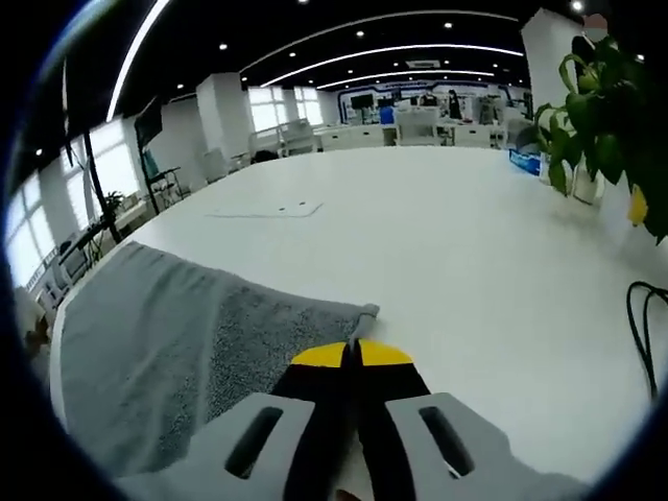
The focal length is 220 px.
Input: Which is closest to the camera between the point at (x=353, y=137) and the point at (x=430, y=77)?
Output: The point at (x=353, y=137).
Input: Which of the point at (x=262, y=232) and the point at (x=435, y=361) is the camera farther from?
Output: The point at (x=262, y=232).
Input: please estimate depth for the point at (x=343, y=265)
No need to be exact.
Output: 199 millimeters.
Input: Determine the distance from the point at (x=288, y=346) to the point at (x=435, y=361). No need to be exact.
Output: 90 millimeters.
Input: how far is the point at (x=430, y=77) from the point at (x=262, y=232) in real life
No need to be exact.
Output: 7022 millimeters.
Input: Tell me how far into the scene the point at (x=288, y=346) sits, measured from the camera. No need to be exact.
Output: 127 millimeters.
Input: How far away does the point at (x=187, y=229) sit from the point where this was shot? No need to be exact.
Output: 374 millimeters.
